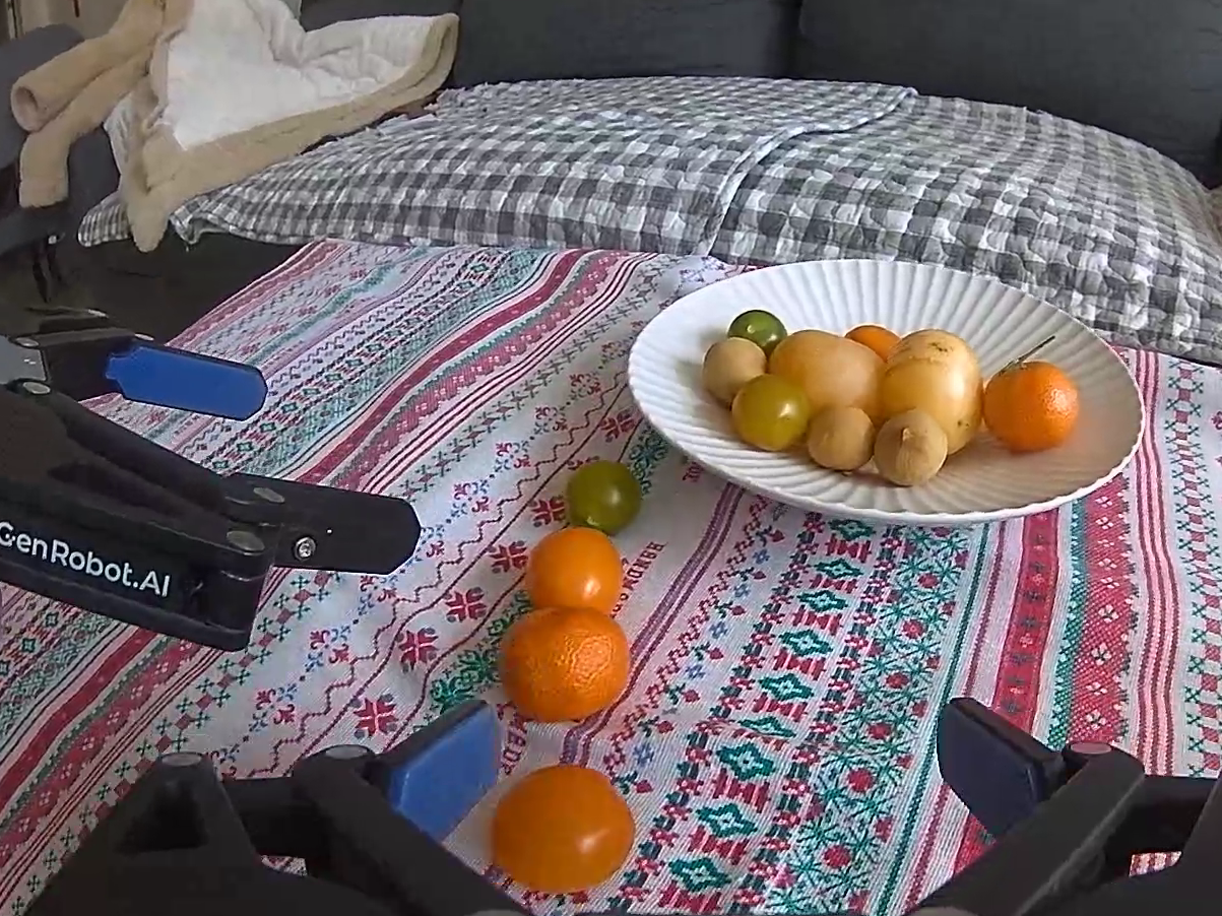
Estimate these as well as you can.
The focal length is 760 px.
**Would swinging the camera right bring the white ribbed plate seen at (834,289) closer to the middle of the image?**
Yes.

**To slide the patterned cloth seen at (1201,610) toward the centre of the photo, which side of it should you push on, left or right?**
Right.

